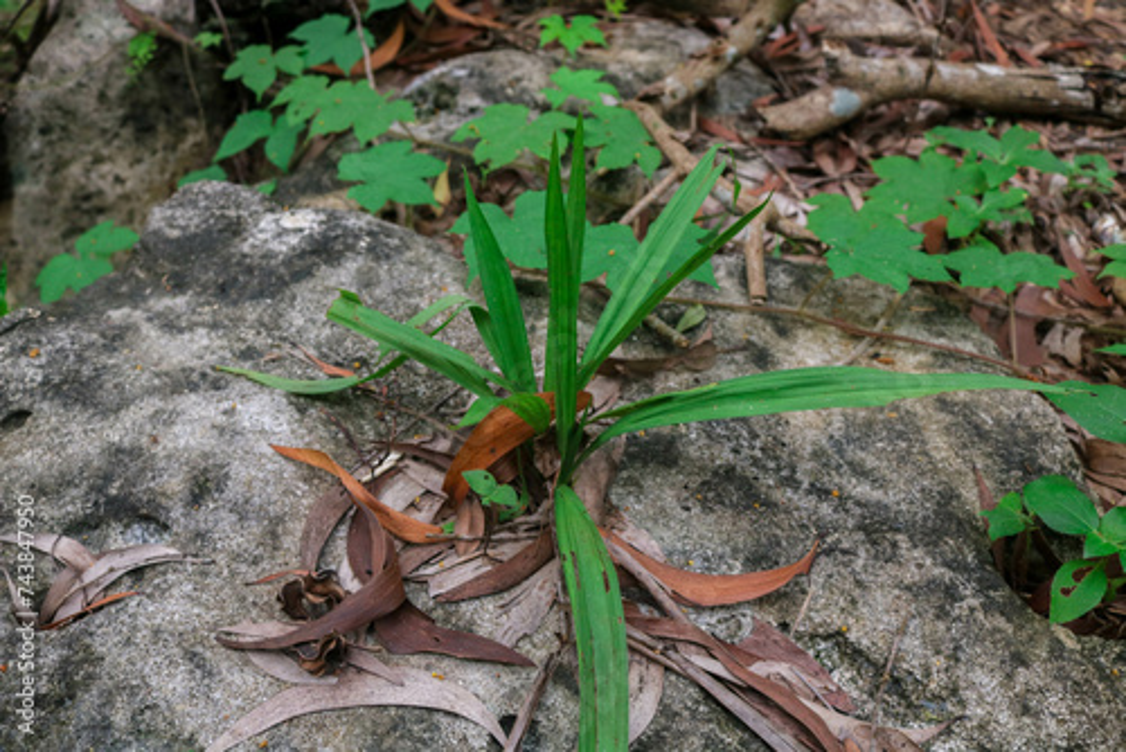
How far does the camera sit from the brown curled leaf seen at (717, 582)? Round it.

The camera is 25 inches from the brown curled leaf seen at (717, 582).

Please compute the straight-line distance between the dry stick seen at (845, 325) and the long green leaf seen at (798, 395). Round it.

Roughly 8 inches.

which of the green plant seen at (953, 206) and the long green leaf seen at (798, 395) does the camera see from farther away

The green plant sits farther back.

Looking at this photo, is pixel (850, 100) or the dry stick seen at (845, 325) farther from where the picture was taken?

pixel (850, 100)

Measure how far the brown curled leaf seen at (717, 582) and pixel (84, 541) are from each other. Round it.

My estimate is 15 inches.

